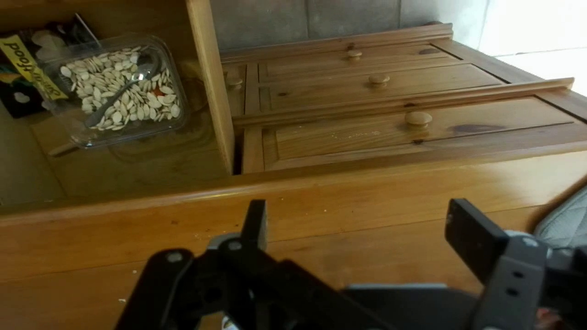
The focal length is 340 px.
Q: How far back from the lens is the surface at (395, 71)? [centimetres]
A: 81.2 centimetres
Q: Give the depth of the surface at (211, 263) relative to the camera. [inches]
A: 4.4 inches
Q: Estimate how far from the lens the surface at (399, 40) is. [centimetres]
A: 101.7 centimetres
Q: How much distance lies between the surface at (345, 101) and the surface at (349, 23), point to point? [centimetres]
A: 56.5 centimetres
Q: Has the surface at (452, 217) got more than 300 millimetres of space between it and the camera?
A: no
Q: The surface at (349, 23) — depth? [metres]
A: 1.116 metres
